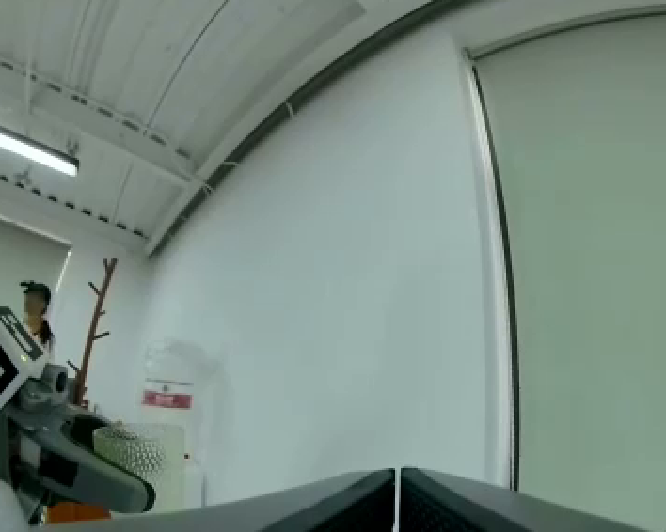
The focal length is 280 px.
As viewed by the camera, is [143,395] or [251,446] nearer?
[251,446]

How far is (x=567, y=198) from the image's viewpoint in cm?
50.8

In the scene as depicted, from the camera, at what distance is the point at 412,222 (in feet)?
2.256

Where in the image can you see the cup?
(132,457)

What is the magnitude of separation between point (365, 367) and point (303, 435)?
0.275m

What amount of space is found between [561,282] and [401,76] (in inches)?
40.78

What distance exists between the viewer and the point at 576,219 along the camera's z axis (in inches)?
18.70

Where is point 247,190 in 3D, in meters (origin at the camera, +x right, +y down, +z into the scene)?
(-0.517, -0.457, 1.781)

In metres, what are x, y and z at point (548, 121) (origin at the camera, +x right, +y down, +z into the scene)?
(0.547, -0.433, 0.624)

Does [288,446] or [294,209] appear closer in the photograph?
[288,446]

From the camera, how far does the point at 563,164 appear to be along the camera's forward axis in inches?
21.45

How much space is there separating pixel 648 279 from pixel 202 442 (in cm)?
163.7

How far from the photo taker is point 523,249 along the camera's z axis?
1.773 ft

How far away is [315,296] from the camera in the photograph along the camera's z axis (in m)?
0.856

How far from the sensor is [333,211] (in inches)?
38.04

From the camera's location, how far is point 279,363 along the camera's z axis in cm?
86.7

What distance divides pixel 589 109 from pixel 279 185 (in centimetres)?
125.5

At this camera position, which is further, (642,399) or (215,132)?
(215,132)
